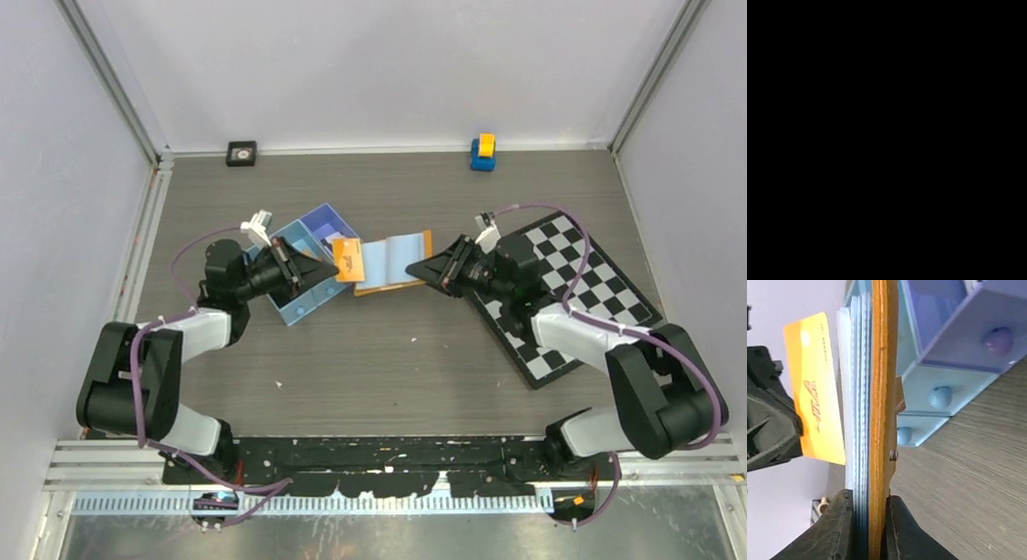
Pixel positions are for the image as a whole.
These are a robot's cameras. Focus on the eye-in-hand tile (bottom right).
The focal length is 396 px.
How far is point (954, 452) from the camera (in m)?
0.369
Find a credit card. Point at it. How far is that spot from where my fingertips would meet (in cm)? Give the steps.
Where the fingertips would meet: pixel (870, 501), depth ≈ 14.9 cm
Credit card: pixel (814, 400), depth ≈ 24.0 cm
Forward = object depth - fingertip depth = 24.0 - 14.9 = 9.1 cm
Right of the fingertips ≈ -3.6 cm
Down from the fingertips ≈ -5.1 cm
Straight-line distance = sqrt(forward^2 + right^2 + down^2) = sqrt(9.1^2 + (-3.6)^2 + (-5.1)^2) = 11.0 cm
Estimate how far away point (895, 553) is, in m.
0.090
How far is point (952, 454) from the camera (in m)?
0.371
